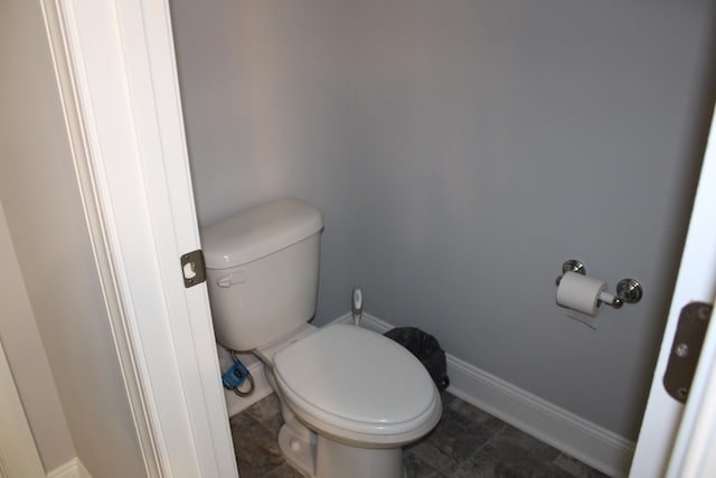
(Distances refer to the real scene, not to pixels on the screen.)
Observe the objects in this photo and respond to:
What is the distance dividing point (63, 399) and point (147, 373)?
81 centimetres

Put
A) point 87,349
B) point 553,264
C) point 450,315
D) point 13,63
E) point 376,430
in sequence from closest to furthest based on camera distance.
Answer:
point 13,63
point 87,349
point 376,430
point 553,264
point 450,315

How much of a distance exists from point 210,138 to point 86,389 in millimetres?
798

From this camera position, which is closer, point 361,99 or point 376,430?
point 376,430

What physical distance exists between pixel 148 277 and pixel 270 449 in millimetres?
1210

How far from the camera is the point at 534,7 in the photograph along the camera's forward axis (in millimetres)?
1469

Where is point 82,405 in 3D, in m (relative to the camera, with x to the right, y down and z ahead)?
(-0.70, 0.42, 1.36)

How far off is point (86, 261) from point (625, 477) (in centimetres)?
165

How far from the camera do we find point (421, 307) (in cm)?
210

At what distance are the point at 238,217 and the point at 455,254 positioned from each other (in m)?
0.77

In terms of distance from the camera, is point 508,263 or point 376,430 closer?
point 376,430

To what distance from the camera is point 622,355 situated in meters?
1.57

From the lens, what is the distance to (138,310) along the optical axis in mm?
847

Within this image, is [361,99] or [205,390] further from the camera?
[361,99]

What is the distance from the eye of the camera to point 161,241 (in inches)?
32.9

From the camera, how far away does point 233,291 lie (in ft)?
5.20

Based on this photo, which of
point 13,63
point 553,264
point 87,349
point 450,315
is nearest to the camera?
point 13,63

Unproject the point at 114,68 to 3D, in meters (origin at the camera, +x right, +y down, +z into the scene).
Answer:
(-0.33, -0.23, 0.72)

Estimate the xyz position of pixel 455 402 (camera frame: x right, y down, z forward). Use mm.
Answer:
(372, 620, 2027)

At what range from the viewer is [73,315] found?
44.6 inches

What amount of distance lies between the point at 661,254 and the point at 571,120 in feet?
1.42

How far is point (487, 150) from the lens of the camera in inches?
66.9

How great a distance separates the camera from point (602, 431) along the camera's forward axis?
5.53 ft
